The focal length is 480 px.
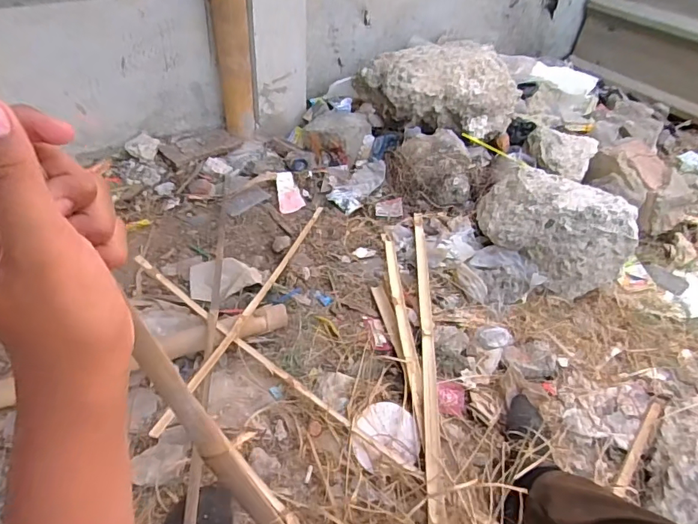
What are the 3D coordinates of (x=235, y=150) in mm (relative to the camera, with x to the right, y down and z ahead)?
(-335, -328, 1402)

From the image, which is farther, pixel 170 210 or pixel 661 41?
pixel 661 41

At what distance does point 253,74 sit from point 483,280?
0.854m

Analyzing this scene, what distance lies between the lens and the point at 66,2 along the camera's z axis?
3.561ft

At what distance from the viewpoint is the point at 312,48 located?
4.727ft

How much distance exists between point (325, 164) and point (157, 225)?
0.513m

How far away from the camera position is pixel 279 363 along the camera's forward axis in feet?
3.009

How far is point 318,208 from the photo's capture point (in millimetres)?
1271

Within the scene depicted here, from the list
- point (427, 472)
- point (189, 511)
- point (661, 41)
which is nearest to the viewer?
point (189, 511)

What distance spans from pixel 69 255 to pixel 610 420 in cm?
98.9

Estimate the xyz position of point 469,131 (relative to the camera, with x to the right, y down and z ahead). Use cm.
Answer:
(33.7, -36.5, 133.1)

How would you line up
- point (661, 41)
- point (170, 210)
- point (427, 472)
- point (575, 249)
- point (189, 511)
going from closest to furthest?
point (189, 511) → point (427, 472) → point (575, 249) → point (170, 210) → point (661, 41)

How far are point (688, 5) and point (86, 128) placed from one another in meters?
1.942

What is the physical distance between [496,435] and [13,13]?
1337 millimetres

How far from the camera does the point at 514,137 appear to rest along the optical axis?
56.54 inches

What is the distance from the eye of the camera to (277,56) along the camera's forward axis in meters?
1.354

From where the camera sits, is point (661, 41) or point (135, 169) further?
point (661, 41)

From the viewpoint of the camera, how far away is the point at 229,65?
1.316 meters

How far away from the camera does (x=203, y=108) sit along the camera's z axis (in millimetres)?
1410

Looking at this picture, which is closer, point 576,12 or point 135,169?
point 135,169

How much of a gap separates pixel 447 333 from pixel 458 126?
639mm

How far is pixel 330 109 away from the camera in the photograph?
1.487 meters

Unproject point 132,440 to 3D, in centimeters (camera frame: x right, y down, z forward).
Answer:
(-36.9, 30.3, 81.2)
